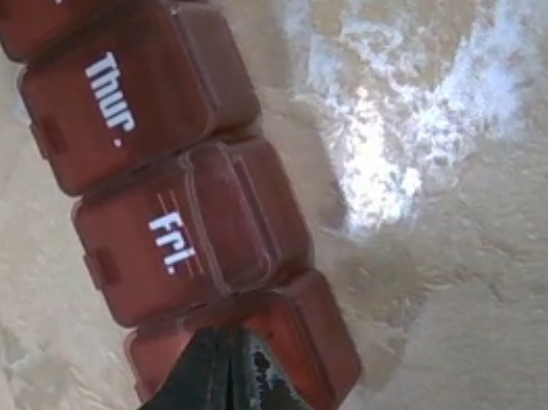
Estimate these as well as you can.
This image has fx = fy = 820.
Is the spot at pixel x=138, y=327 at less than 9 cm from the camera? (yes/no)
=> No.
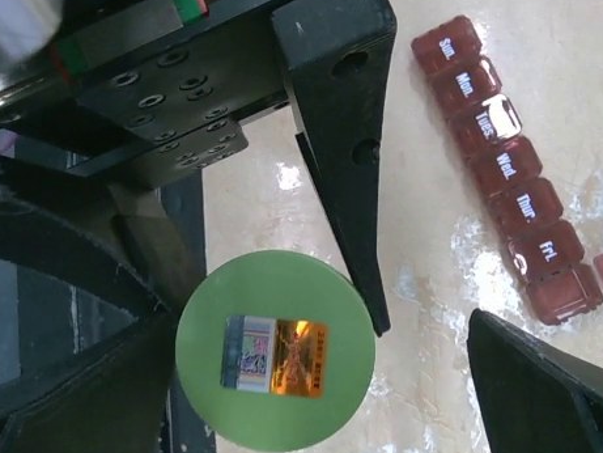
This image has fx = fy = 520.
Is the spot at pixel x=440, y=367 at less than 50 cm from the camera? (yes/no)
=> Yes.
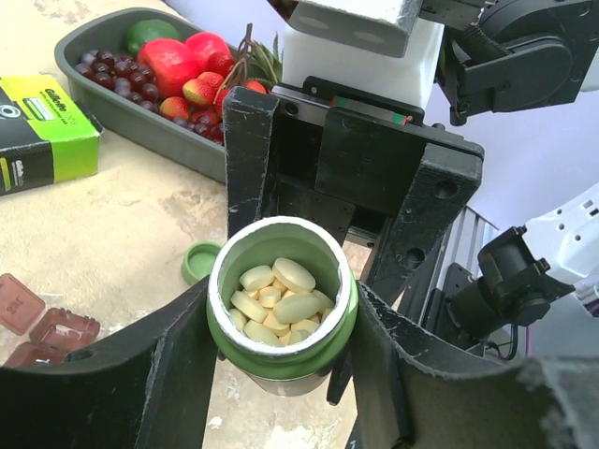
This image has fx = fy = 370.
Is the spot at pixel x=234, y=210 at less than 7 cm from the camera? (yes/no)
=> No.
